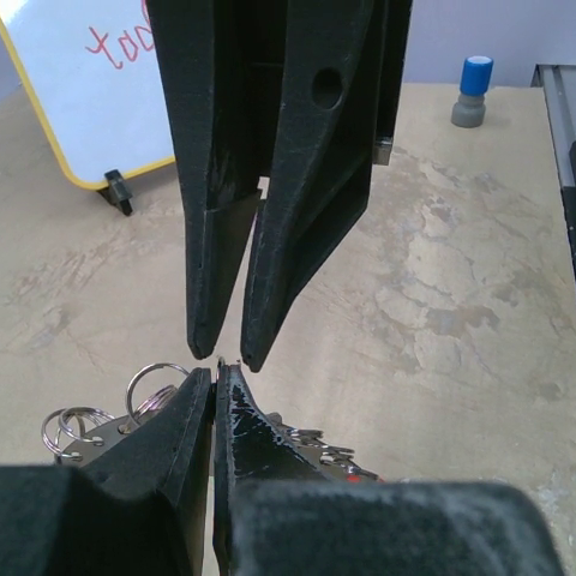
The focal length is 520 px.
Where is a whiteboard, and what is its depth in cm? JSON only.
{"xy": [78, 42], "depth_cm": 45.7}
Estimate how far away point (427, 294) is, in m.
0.367
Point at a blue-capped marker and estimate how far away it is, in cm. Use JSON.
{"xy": [467, 111], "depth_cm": 53.0}
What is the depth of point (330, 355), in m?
0.335
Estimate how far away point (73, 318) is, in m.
0.385
